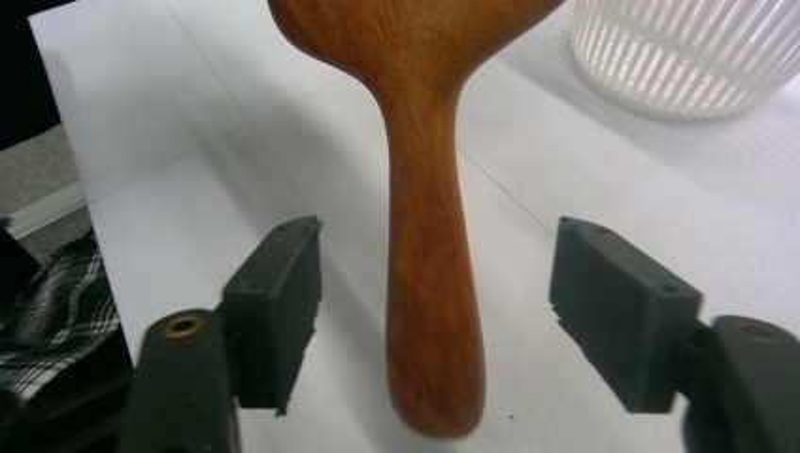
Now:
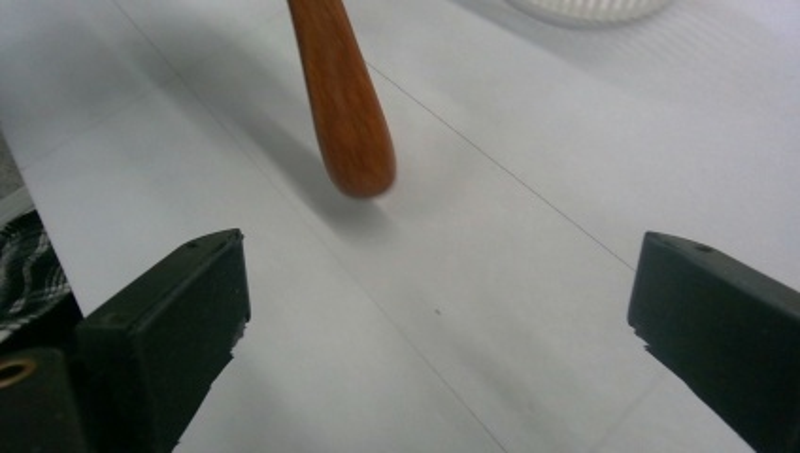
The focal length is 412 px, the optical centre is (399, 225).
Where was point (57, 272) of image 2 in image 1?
[105, 306]
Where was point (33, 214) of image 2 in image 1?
[86, 239]
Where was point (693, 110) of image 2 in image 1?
[787, 221]
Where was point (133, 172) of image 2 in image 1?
[198, 220]
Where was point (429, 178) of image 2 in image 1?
[504, 264]
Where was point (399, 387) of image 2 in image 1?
out of view
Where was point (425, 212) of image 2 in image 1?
[499, 301]
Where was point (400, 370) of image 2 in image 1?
out of view
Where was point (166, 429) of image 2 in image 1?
on the gripper
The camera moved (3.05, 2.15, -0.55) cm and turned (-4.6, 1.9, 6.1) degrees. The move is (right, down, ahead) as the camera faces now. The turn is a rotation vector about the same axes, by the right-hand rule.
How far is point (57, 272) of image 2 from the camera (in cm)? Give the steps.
Match in image 1: (105, 306)
Lens distortion: small
With the camera's turn undone = (105, 306) rotated by (4.6, -1.9, -6.1) degrees = (97, 305)
Shift in x = 97 - 57 = 40 px
Pixels from centre = 97 - 399 = -302 px
Depth = (focal length × move right - pixels from centre × move ahead) / shift = (412 × 3.05 - (-302) × (-0.55)) / 40 = (1256.6 - 166.1) / 40 = 1090.5 / 40 = 27.3 cm
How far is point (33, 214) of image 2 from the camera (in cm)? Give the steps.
Match in image 1: (86, 239)
Lens distortion: small
With the camera's turn undone = (86, 239) rotated by (4.6, -1.9, -6.1) degrees = (66, 241)
Shift in x = 66 - 33 = 33 px
Pixels from centre = 66 - 399 = -333 px
Depth = (focal length × move right - pixels from centre × move ahead) / shift = (412 × 3.05 - (-333) × (-0.55)) / 33 = (1256.6 - 183.15) / 33 = 1073.45 / 33 = 32.5 cm
